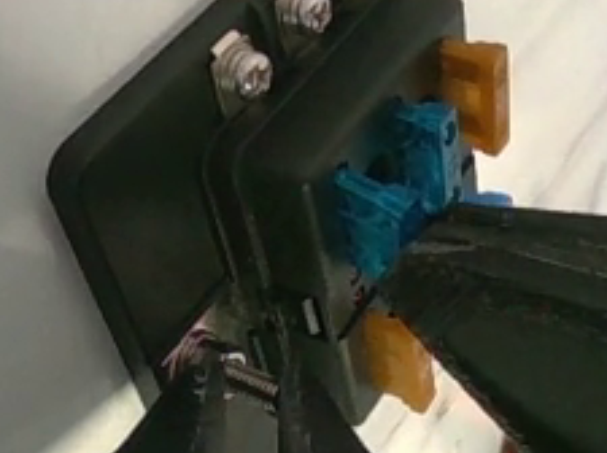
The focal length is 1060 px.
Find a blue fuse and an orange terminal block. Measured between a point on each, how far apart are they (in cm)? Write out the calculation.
Blue fuse: pixel (384, 214), depth: about 14.1 cm
Orange terminal block: pixel (473, 66), depth: about 14.9 cm
Offset in the image plane: about 2.5 cm
Depth offset = 14.9 - 14.1 = 0.8 cm
Total distance = sqrt(offset in the image plane^2 + depth offset^2) = sqrt(2.5^2 + 0.8^2) = 2.6 cm
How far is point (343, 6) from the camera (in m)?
0.154
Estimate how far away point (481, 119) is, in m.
0.153
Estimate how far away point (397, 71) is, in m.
0.144
